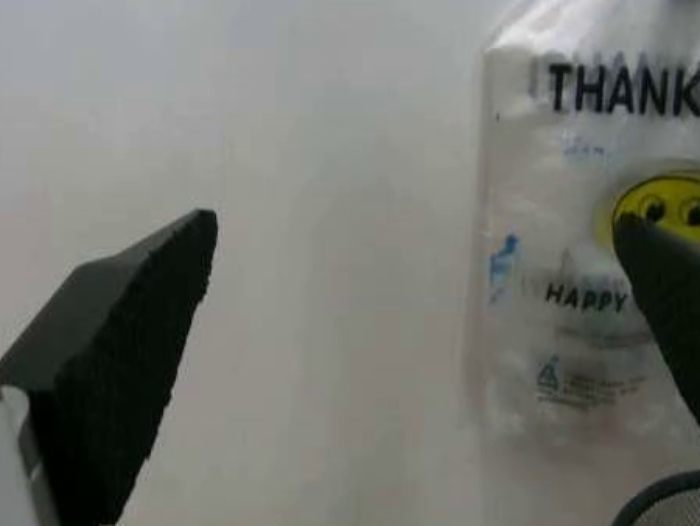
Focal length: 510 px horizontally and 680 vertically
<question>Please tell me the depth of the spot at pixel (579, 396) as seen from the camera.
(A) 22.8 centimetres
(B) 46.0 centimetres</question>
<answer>(B) 46.0 centimetres</answer>
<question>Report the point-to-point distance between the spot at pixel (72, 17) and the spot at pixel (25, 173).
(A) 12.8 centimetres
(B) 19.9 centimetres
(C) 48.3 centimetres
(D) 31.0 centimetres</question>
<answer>(A) 12.8 centimetres</answer>
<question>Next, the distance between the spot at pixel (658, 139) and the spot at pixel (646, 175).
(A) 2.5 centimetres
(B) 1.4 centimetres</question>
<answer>(A) 2.5 centimetres</answer>
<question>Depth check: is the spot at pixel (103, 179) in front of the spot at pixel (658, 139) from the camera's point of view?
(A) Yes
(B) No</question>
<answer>(B) No</answer>
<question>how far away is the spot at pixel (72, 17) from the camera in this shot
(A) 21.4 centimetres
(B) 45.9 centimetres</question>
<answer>(B) 45.9 centimetres</answer>
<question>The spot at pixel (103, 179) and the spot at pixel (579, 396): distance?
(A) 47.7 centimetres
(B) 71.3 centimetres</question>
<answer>(A) 47.7 centimetres</answer>
